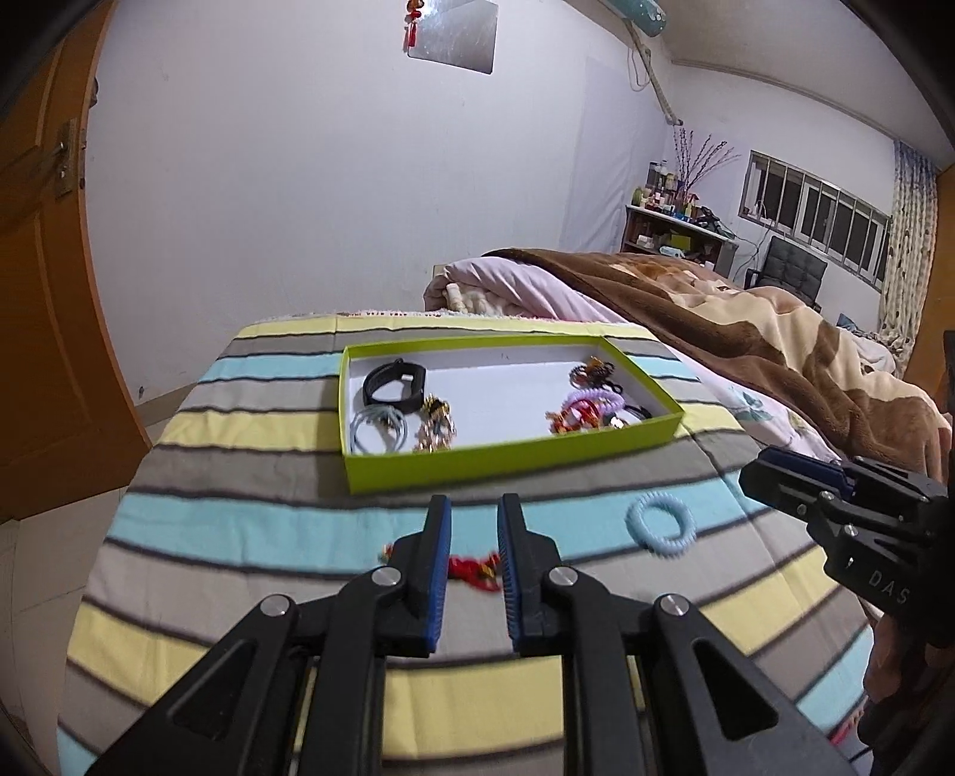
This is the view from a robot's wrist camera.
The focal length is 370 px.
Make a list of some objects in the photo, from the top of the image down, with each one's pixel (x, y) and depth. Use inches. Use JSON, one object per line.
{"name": "wooden cabinet", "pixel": [707, 245], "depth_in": 73.2}
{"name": "black smart wristband", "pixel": [396, 370], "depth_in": 12.9}
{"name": "green and white tray", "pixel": [499, 390], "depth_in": 13.3}
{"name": "purple hair tie", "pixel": [608, 401], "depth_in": 12.9}
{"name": "red beaded bracelet", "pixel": [580, 413], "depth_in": 11.7}
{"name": "light blue hair tie", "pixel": [387, 416], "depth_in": 10.9}
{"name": "gold hair clip", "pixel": [437, 431], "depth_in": 10.7}
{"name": "light blue hair tie", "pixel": [637, 527], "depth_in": 8.5}
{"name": "red beaded bracelet", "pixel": [483, 575], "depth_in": 7.3}

